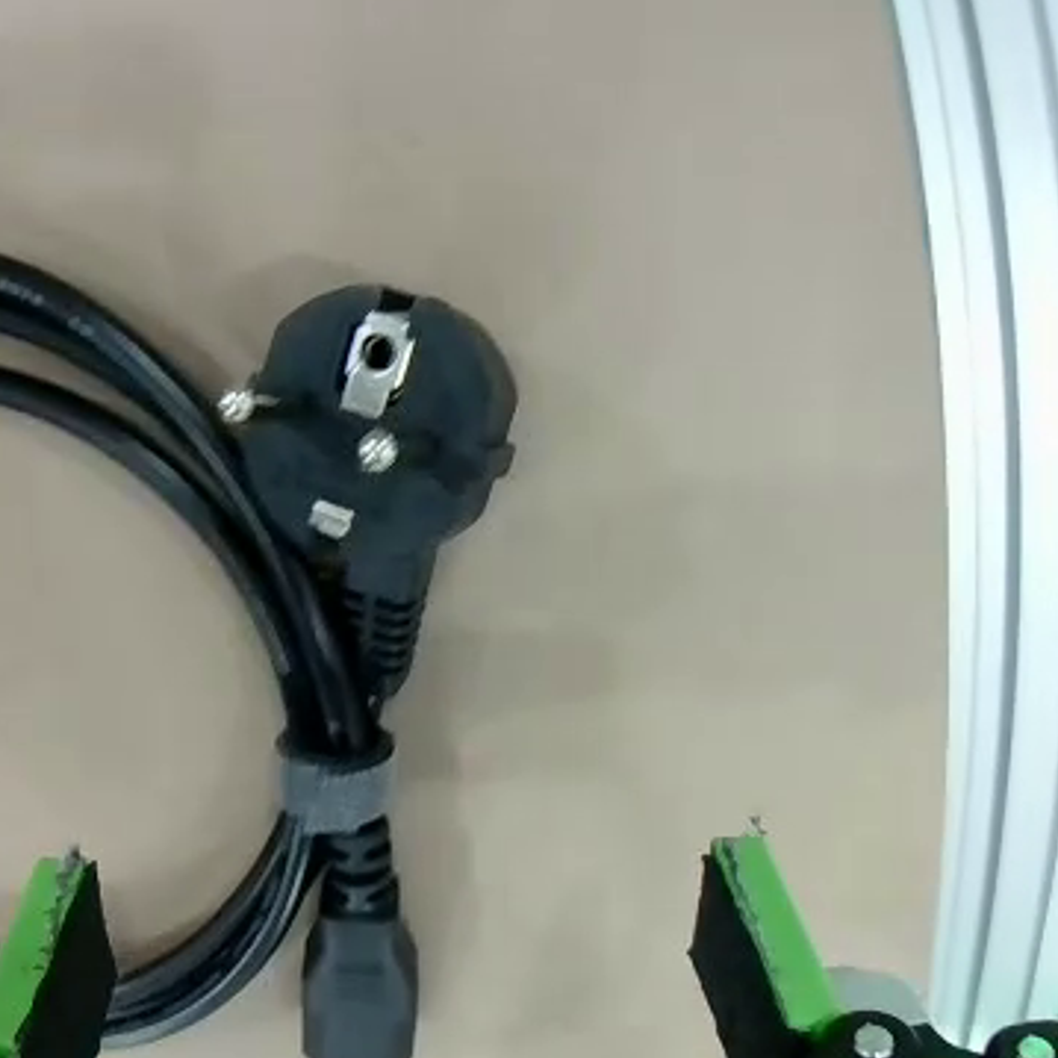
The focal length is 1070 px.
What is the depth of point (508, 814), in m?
0.197
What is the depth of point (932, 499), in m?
0.178
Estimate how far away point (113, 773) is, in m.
0.195
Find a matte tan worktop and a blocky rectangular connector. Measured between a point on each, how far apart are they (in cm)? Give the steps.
Matte tan worktop: pixel (355, 25), depth ≈ 15.7 cm
Blocky rectangular connector: pixel (358, 979), depth ≈ 18.6 cm
Offset in the image plane ≈ 16.2 cm
Depth offset = 18.6 - 15.7 = 2.9 cm
Distance = √(offset in the image plane² + depth offset²) = √(16.2² + 2.9²) = 16.5 cm
